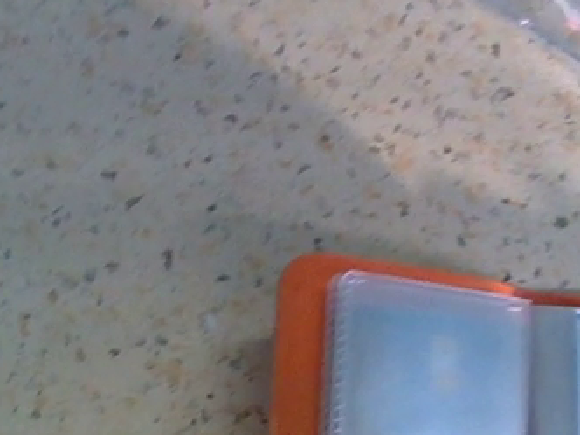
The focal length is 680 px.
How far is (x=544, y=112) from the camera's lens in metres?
0.189

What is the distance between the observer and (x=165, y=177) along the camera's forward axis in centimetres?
15.0

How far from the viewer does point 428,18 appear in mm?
182

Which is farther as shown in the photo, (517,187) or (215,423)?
(517,187)

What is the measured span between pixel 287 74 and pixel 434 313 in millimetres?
66

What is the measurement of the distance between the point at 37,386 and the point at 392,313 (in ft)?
0.239

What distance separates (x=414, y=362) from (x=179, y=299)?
2.01 inches

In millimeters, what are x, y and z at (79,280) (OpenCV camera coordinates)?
(-44, 13, 139)

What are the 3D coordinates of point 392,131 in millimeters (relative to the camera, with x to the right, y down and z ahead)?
(25, -21, 172)

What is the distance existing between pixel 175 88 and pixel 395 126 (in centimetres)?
5.5

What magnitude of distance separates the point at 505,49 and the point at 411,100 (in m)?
0.033

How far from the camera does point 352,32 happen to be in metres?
0.173

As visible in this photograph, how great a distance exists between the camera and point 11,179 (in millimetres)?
138

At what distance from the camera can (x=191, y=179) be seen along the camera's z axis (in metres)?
0.152

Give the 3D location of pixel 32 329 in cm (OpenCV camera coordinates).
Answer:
(-5.3, 2.3, 13.4)

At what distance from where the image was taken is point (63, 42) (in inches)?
5.83

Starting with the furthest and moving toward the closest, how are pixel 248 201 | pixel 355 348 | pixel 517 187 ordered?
pixel 517 187
pixel 248 201
pixel 355 348

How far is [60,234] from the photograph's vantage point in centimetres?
14.0

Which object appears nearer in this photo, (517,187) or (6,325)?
(6,325)

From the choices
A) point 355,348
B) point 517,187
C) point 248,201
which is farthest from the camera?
point 517,187

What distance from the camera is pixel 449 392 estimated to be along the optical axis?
0.458ft

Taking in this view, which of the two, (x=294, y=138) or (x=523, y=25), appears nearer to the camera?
(x=294, y=138)

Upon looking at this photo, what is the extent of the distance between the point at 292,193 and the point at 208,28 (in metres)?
0.042
